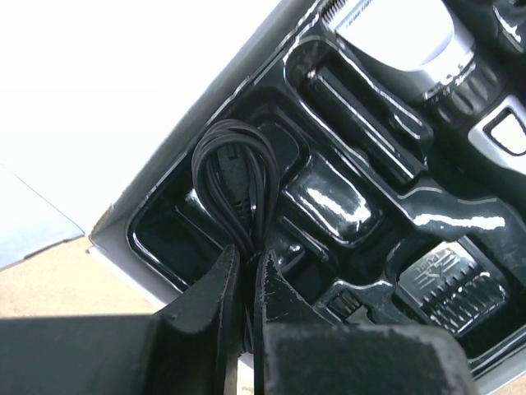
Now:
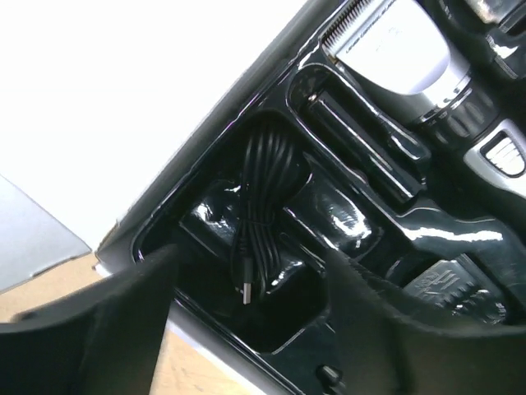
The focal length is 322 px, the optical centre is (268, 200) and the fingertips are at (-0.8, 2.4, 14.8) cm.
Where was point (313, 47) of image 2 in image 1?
[312, 20]
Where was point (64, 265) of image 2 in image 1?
[58, 247]
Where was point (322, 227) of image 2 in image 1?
[322, 211]
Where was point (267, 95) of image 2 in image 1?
[265, 70]
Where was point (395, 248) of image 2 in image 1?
[396, 230]
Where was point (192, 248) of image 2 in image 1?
[189, 233]
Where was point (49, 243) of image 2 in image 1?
[41, 226]
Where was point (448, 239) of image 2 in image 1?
[449, 220]
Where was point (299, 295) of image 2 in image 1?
[298, 280]
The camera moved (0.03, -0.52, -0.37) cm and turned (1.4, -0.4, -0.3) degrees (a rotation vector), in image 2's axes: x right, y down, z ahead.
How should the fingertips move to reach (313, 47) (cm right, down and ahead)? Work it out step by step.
Same point in image 1: (312, 20)
Lens distortion: small
Corrected for the turn = (312, 20) rotated by (-1.4, 0.4, 0.3) degrees = (315, 30)
Parallax in y = 30 − 47 = -17 px
Pixels from centre = 30 − 200 = -170 px
Depth = (focal length × move down − pixels from centre × move ahead) ÷ parallax = (322 × (-0.52) − (-170) × (-0.37)) ÷ (-17) = (-167.44 − 62.9) ÷ (-17) = -230.34 ÷ (-17) = 13.5 cm
Right of the camera = (x − centre x) × depth ÷ focal length = (313 − 268) × 13.5 ÷ 322 = 1.9 cm
Down from the camera = (y − centre y) × depth ÷ focal length = (47 − 200) × 13.5 ÷ 322 = -6.4 cm
Offset = (right, down, depth) − fingertips = (1.9, -6.4, 13.5) − (-0.8, 2.4, 14.8) = (2.7, -8.8, -1.3) cm
Would the fingertips close on that exact spot? no
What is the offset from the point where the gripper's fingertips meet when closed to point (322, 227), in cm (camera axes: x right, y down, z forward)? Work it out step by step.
Same point in image 1: (322, 211)
Lens distortion: small
Corrected for the turn = (322, 211) rotated by (-1.4, 0.4, 0.3) degrees = (324, 219)
Parallax in y = 219 − 227 = -8 px, too small to triangulate
Estimated depth ≈ 19.0 cm
Right of the camera = (x − centre x) × depth ÷ focal length = (322 − 268) × 19.0 ÷ 322 = 3.2 cm
Down from the camera = (y − centre y) × depth ÷ focal length = (227 − 200) × 19.0 ÷ 322 = 1.6 cm
Offset = (right, down, depth) − fingertips = (3.2, 1.6, 19.0) − (-0.8, 2.4, 14.8) = (4.0, -0.8, 4.2) cm
Would the fingertips close on that exact spot? no
